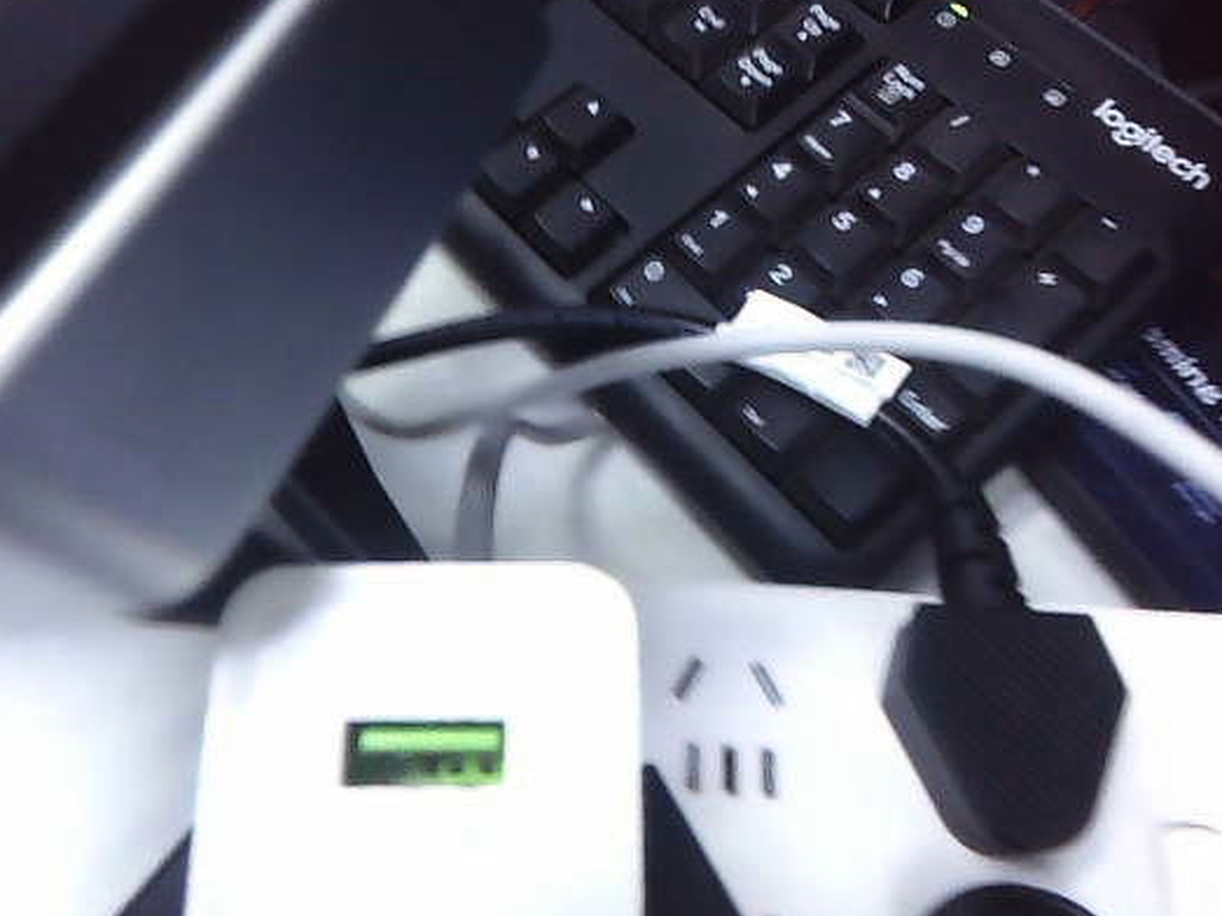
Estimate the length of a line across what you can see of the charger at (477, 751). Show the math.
Physical span ≈ 3.2 cm
Endpoints: (204, 751), (639, 751)
Span in pixels = 639 - 204 = 435 px
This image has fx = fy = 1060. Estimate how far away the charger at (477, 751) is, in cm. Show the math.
Distance = focal length × physical span / span in pixels = 1060 × 3.2 / 435 = 7.8 cm
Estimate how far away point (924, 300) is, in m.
0.224
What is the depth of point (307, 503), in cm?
15.8
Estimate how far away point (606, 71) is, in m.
0.256
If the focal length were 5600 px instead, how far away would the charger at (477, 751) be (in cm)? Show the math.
Distance = focal length × physical span / span in pixels = 5600 × 3.2 / 435 = 41.2 cm
